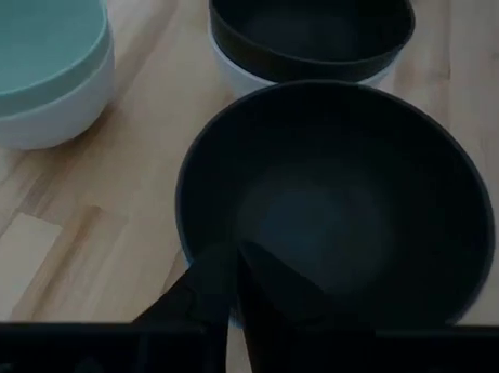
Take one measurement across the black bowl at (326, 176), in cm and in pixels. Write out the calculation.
Actual size ~ 15.8 cm
Edge pixels: (193, 143), (492, 249)
Size in the image = sqrt((492 - 193)**2 + (249 - 143)**2) = 317 px
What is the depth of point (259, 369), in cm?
8.1
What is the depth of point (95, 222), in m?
0.277
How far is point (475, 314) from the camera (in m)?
0.233
